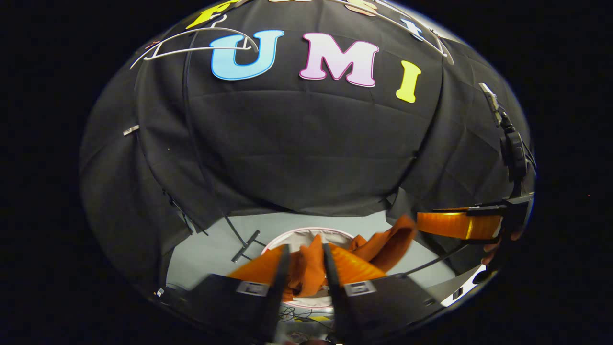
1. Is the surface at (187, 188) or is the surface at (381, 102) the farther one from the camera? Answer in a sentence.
Between the surface at (381, 102) and the surface at (187, 188), the one that lies farther from the camera is the surface at (187, 188).
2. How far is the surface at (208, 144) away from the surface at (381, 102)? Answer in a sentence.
The straight-line distance between the surface at (208, 144) and the surface at (381, 102) is 81cm.
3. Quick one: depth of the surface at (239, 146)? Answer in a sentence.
The surface at (239, 146) sits 62cm from the camera.
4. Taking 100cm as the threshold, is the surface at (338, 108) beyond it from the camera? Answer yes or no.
no
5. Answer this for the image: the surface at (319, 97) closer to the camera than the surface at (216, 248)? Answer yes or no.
yes
